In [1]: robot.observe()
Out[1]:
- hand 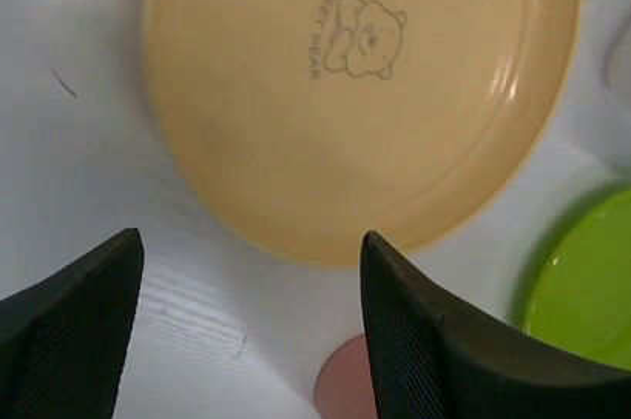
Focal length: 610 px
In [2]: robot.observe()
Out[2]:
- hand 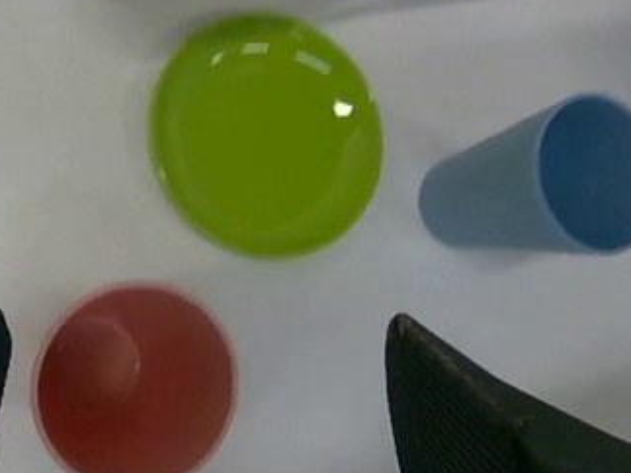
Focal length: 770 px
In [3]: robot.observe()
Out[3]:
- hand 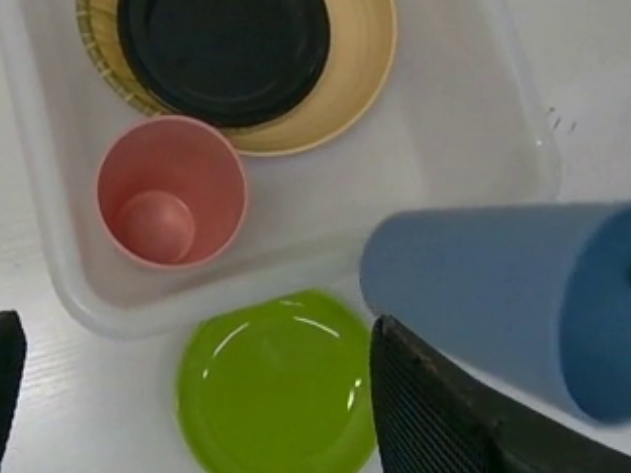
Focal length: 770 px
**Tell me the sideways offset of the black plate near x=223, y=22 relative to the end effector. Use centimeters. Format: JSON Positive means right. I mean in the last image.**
{"right_cm": 0.3}

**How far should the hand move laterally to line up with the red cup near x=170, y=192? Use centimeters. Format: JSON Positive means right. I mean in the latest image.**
{"right_cm": -3.2}

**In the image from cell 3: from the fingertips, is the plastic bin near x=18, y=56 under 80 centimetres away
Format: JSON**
{"answer": true}

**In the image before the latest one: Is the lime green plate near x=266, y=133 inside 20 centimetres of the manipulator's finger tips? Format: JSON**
{"answer": false}

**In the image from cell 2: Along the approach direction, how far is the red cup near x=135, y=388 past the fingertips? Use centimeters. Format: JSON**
{"answer_cm": 12.5}

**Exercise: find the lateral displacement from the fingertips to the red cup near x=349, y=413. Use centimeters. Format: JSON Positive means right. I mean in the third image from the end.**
{"right_cm": 4.3}

